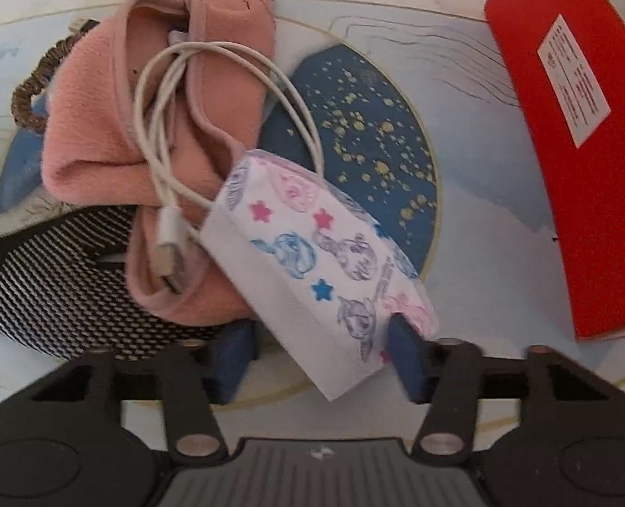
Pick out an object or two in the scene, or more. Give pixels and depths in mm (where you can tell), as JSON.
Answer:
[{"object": "black dotted sock", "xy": [64, 287], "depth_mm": 156}, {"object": "pink cloth", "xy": [103, 120], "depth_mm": 143}, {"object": "white cable", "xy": [170, 225]}, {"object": "printed pouch", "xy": [320, 259]}, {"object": "red box", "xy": [614, 165], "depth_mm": 160}]

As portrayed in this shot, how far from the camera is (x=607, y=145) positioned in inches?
6.47

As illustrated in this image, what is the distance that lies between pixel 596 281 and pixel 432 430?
0.547 ft

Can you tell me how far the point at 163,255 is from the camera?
126 millimetres

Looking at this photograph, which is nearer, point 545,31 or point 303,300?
point 303,300

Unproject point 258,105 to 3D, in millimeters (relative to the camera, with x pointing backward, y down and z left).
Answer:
(-204, -76, 28)

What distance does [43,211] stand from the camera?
7.11 inches

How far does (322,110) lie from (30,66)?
20.4 centimetres

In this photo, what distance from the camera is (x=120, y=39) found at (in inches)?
5.83

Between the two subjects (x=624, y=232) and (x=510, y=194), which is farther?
(x=510, y=194)

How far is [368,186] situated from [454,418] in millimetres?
155

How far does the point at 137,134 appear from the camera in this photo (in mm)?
142

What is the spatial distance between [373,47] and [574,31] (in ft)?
0.436

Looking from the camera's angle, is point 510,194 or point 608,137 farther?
point 510,194

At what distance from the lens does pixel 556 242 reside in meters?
0.212

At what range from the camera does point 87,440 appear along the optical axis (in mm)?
58

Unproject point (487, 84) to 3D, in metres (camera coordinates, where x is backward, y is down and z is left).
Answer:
(-0.254, -0.116, -0.122)

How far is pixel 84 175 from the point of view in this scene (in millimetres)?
143
